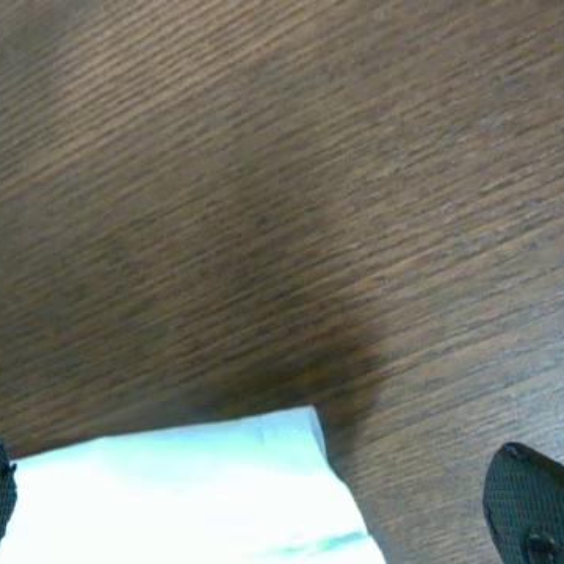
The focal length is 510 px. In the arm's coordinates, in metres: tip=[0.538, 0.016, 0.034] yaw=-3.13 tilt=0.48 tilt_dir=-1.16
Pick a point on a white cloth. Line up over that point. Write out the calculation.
White cloth: at (216, 492)
Spot straight below the gripper: (279, 413)
Offset right in the picture ≈ -0.017 m
Offset up in the picture ≈ -0.024 m
Picture right, in the arm's axes = (cos(yaw), sin(yaw)) = (cos(-3.13), sin(-3.13)) = (-1.000, -0.012)
Picture up, in the arm's axes = (-sin(yaw), cos(yaw)) = (0.012, -1.000)
Move = offset right × picture right + offset up × picture up = -0.017 × (-1.000, -0.012) + (-0.024) × (0.012, -1.000) = (0.017, 0.024) m
New position = tip + move = (0.538, 0.016) + (0.017, 0.024) = (0.555, 0.040) m
Length of the move = √(0.017² + 0.024²) = 0.029 m
Lined up to begin with (within 0.02 m)? 0.029 ≥ 0.02, so no
